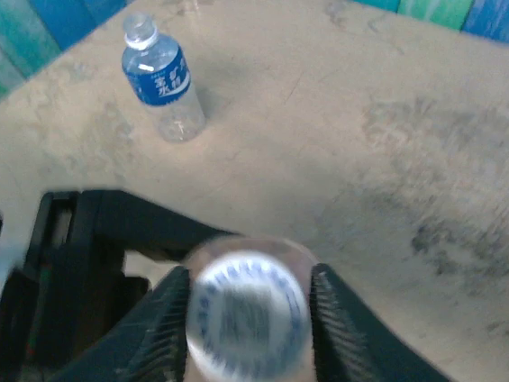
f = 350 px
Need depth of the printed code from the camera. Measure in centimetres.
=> 8.0
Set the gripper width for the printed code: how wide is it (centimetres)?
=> 1.1
